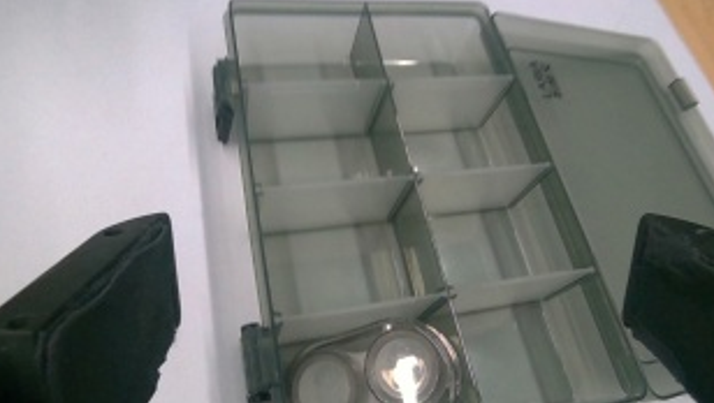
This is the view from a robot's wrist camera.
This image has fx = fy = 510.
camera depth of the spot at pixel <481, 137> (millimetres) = 269
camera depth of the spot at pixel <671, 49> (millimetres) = 341
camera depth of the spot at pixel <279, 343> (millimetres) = 171
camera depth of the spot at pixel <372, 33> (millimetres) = 232
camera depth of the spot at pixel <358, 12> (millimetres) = 242
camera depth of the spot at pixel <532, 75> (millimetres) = 275
